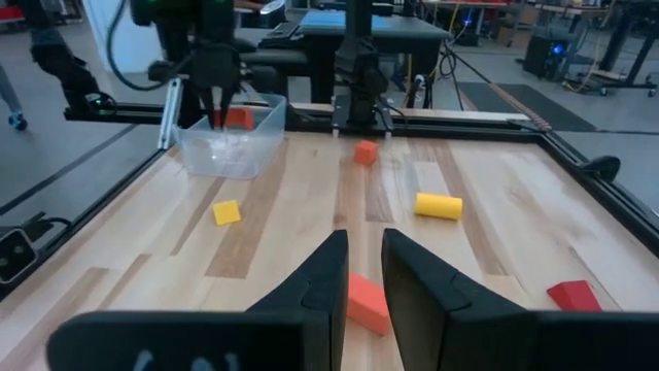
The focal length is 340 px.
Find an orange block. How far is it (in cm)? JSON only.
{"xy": [367, 302], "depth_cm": 30.6}
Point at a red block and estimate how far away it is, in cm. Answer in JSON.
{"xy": [573, 295], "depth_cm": 33.1}
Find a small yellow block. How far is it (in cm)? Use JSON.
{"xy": [224, 209], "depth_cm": 44.9}
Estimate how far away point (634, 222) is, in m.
0.446
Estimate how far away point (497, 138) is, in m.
0.691
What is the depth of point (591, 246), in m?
0.421
